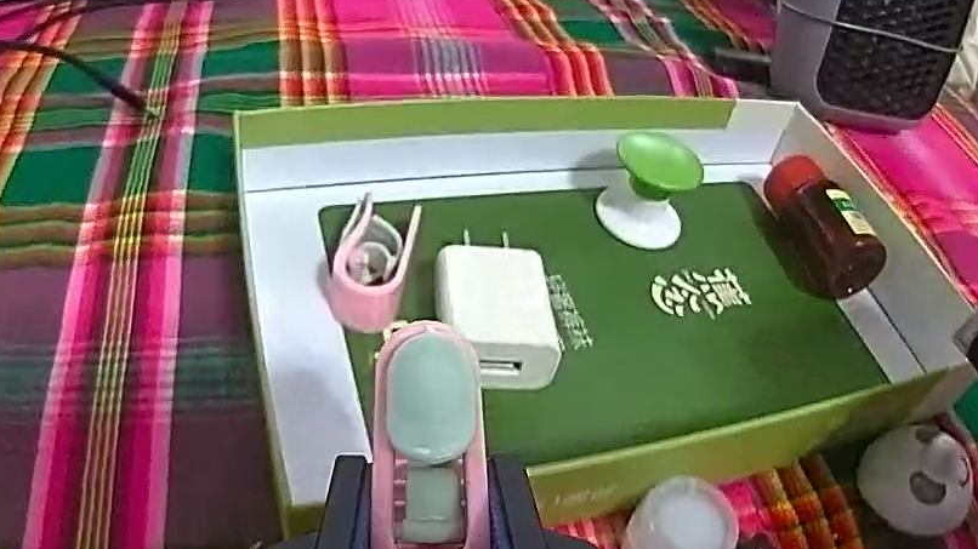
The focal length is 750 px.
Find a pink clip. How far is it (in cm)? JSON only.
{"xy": [371, 256], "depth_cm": 23.0}
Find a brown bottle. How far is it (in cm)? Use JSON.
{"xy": [836, 251], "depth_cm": 24.2}
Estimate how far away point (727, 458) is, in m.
0.183
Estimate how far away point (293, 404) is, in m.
0.202
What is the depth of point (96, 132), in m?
0.285
